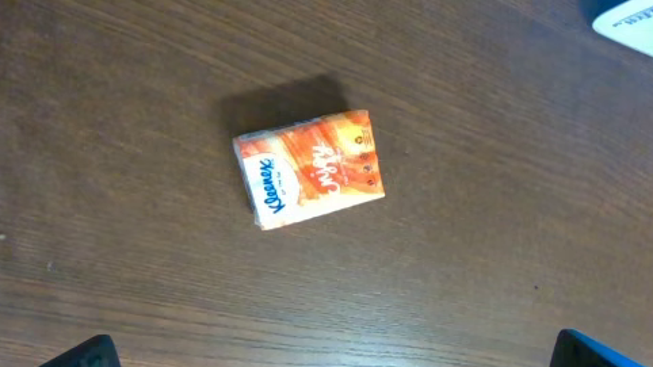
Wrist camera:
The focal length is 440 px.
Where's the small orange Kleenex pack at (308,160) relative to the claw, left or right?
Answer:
left
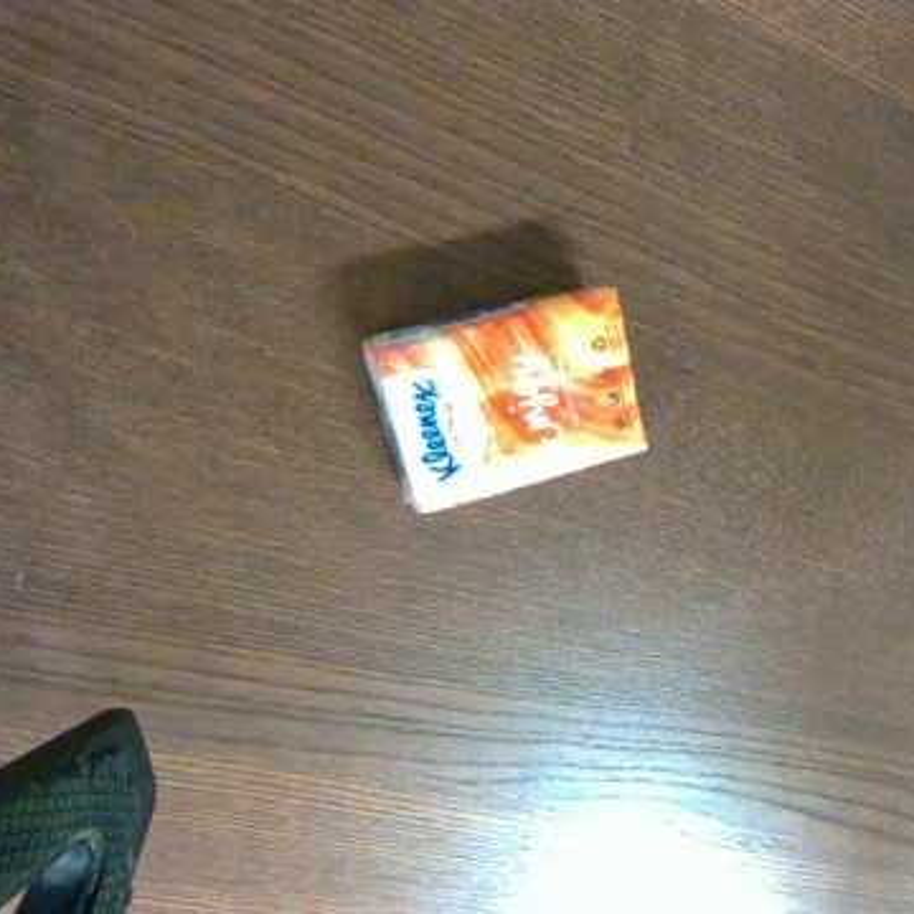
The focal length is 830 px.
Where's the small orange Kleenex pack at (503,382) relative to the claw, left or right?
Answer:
left
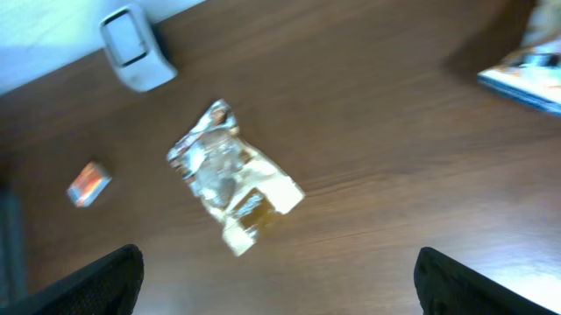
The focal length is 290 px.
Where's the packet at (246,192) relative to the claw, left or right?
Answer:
left
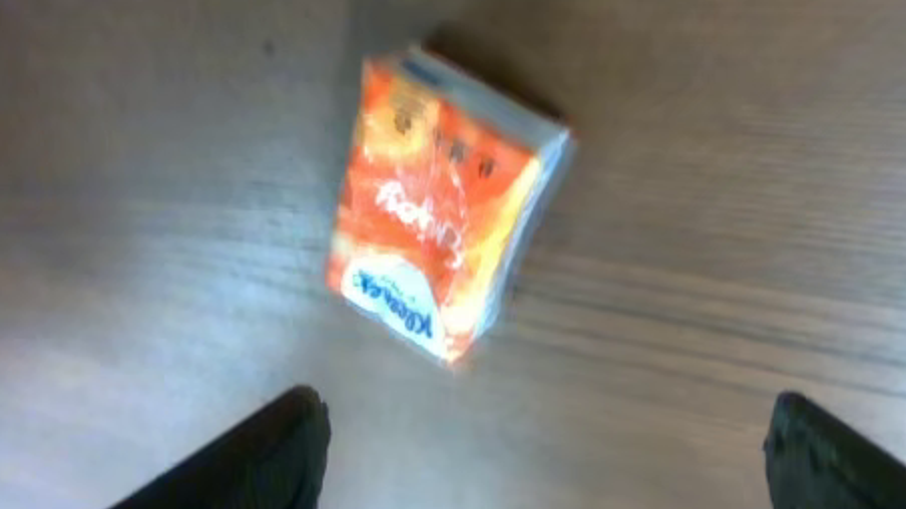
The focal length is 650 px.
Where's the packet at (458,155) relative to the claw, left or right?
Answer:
left
